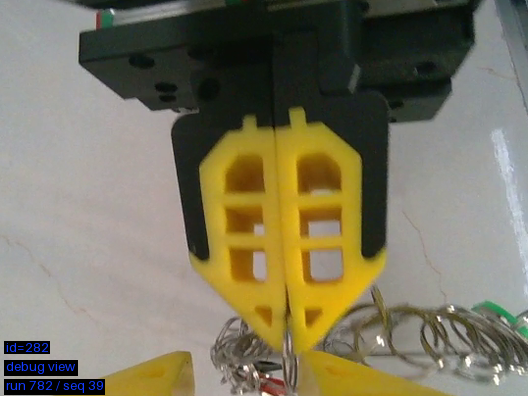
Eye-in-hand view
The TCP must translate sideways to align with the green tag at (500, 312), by 151 mm right.
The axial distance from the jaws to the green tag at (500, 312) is 114 mm.
